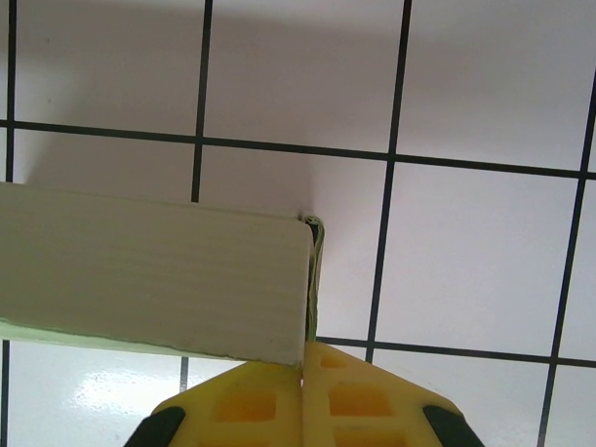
Q: How far does the camera sit from the point at column 594, row 94? [mm] Number only.
A: 197
Q: How much distance separates the camera from the point at column 174, row 163? [mm] Number only.
A: 200
Q: Does the point at column 288, row 415 appear deeper in the image than the point at column 75, row 123?
A: nope
Q: Is the point at column 79, row 413 out past 130 millimeters from the camera?
A: yep
Q: Distance from the point at column 594, row 94 to the point at column 469, row 34? [mm] Number only.
A: 71
